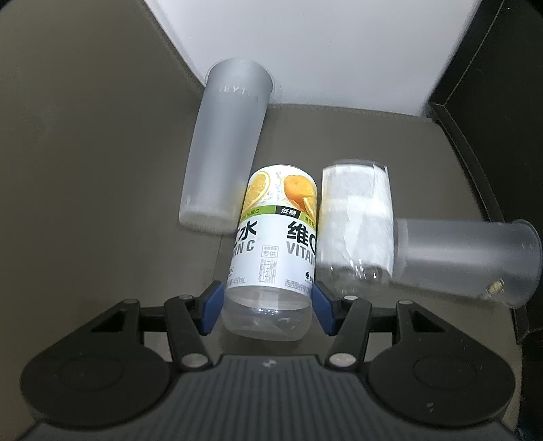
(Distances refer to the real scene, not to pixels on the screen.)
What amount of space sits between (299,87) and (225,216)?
0.22 meters

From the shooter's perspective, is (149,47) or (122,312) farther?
(149,47)

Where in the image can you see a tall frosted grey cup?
(224, 152)

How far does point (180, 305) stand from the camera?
0.09 meters

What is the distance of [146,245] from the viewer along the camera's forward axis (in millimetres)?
202

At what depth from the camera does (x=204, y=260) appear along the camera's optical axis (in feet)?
0.75

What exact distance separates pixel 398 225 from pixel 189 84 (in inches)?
11.06

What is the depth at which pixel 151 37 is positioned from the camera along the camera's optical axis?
192mm

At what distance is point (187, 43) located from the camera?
0.776 feet

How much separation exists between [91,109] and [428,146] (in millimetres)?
376

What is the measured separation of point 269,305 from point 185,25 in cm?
30.9

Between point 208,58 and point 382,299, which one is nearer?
point 382,299

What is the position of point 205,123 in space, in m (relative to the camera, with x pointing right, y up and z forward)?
(-0.062, 0.101, 0.228)

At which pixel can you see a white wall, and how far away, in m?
[305, 43], 0.244 m

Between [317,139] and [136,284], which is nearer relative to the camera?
[136,284]

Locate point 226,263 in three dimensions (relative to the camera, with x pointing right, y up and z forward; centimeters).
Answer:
(-3.9, -3.4, 23.1)

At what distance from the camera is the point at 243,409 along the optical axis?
45mm

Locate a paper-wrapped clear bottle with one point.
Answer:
(356, 221)

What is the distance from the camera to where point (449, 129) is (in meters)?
0.27

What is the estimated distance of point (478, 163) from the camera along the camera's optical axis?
0.25 metres
